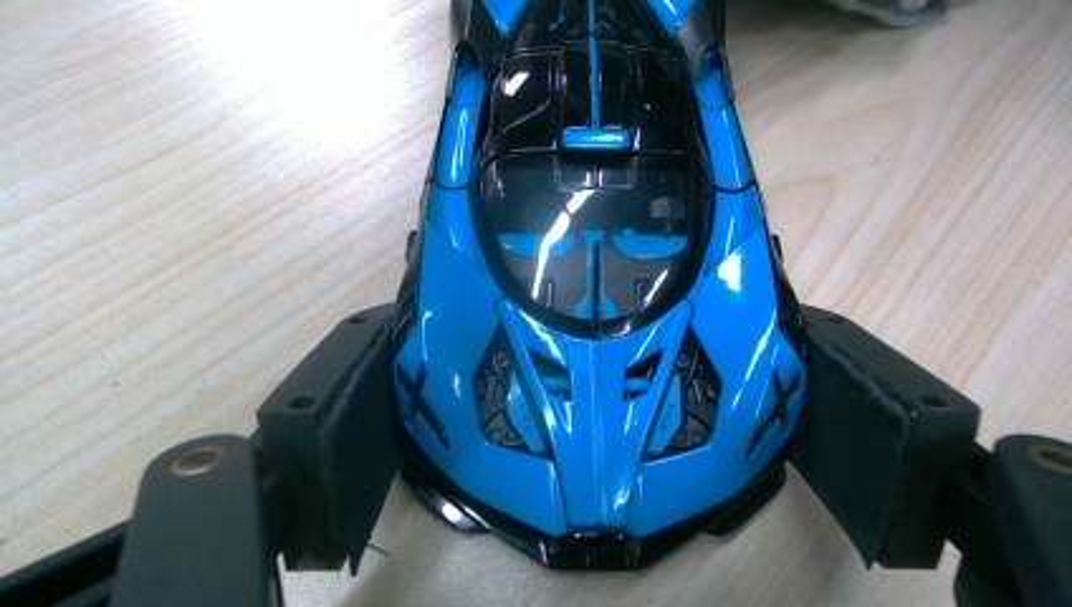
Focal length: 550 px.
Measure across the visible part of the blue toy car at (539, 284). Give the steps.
Real size ≈ 5.7 cm
Opposite edges: (403, 284), (787, 284)
Size in the image = 787 - 403 = 384 px
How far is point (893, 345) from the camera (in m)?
0.116
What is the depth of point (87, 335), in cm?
11.7
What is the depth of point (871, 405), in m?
0.067
